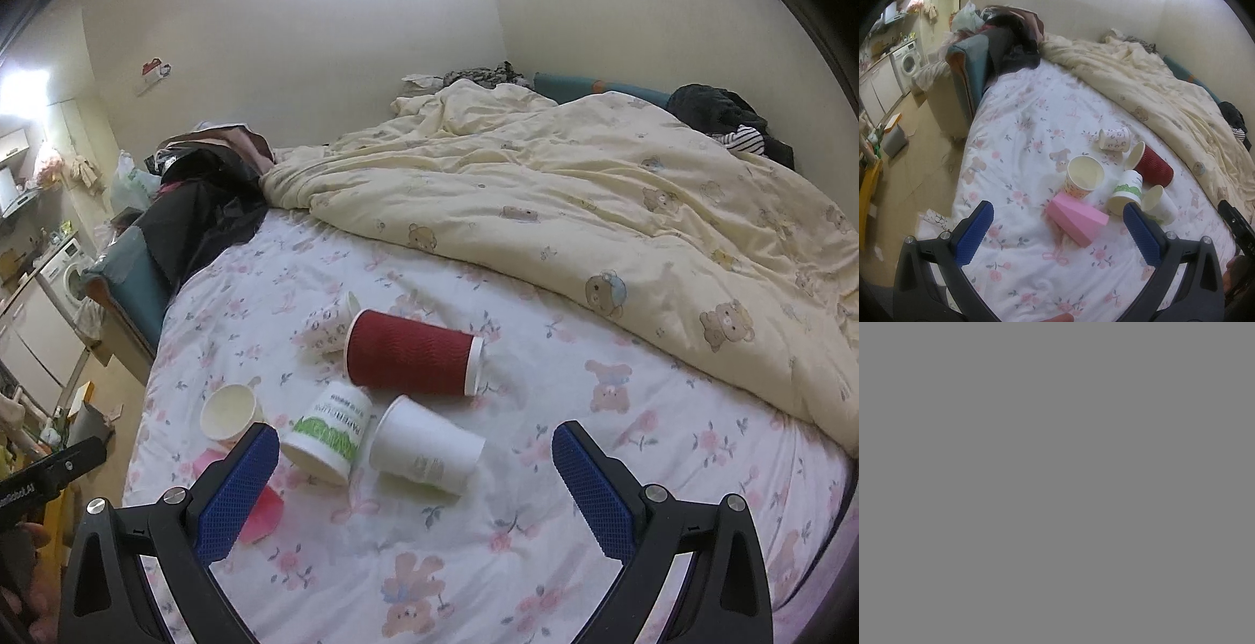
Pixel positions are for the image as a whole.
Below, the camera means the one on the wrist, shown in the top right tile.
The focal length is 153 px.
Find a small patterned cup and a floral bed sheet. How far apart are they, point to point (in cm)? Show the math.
Small patterned cup: pixel (1115, 140), depth: about 35.0 cm
Floral bed sheet: pixel (1020, 129), depth: about 37.4 cm
Offset in the image plane: about 23.7 cm
Depth offset = 37.4 - 35.0 = 2.4 cm
Distance = sqrt(offset in the image plane^2 + depth offset^2) = sqrt(23.7^2 + 2.4^2) = 23.8 cm
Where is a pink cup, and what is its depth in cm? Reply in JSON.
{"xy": [1077, 220], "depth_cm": 21.7}
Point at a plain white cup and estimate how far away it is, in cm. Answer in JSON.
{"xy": [1160, 204], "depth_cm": 24.2}
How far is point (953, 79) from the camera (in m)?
0.326
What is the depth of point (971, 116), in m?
0.427
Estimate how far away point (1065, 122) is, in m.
0.420
